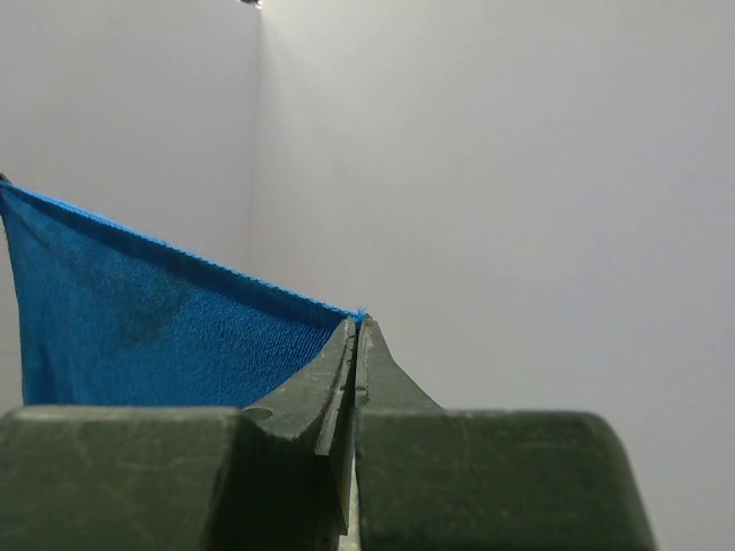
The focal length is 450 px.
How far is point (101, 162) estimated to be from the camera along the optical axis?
79.3 centimetres

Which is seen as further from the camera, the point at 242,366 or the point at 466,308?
the point at 466,308

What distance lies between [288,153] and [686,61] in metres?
0.707

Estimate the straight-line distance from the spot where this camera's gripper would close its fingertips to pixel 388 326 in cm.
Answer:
74.7

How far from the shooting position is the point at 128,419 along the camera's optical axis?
33mm

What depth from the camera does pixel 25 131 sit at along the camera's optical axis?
696 millimetres

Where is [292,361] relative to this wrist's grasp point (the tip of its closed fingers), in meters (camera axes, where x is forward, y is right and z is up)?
(0.016, -0.025, -0.013)

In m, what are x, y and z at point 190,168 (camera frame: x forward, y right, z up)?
(0.933, -0.387, 0.219)

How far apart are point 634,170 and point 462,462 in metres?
0.651

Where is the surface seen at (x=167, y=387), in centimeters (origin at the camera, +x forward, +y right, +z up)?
(20.4, -9.5, -5.2)

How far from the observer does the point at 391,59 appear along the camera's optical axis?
760 mm

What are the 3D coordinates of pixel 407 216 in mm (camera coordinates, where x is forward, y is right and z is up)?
(811, 55, 103)

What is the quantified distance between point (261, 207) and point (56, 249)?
823 millimetres

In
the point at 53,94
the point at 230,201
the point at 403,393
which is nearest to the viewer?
the point at 403,393

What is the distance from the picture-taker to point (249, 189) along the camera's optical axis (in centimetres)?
107.1

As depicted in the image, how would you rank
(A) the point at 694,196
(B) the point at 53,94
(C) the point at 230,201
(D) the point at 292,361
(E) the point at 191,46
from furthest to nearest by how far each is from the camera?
(C) the point at 230,201 → (E) the point at 191,46 → (B) the point at 53,94 → (A) the point at 694,196 → (D) the point at 292,361

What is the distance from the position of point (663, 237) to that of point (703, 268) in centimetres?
5.8

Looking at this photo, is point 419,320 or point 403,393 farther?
point 419,320

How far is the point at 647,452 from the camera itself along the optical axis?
25.47 inches

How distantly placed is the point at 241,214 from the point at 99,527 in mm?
1100

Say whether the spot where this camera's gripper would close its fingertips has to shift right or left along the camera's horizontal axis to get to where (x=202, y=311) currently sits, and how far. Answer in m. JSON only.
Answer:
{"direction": "left", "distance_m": 0.069}

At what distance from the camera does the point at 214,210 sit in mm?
1011

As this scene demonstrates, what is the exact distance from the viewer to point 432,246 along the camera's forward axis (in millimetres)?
791

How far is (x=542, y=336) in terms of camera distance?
2.316 ft

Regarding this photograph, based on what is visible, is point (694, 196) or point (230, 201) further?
point (230, 201)

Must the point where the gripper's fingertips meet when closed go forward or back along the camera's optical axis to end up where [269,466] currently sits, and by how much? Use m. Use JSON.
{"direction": "back", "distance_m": 0.107}
